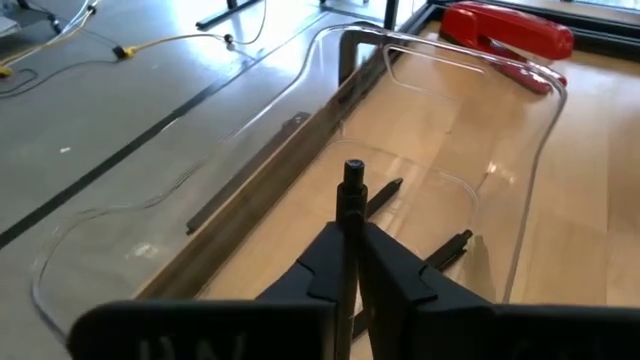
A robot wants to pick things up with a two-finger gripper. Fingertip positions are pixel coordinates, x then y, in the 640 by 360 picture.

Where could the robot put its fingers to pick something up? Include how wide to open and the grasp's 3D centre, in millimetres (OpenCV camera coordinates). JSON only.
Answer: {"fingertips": [[435, 233], [471, 265]], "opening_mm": 33, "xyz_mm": [96, 49, 240]}

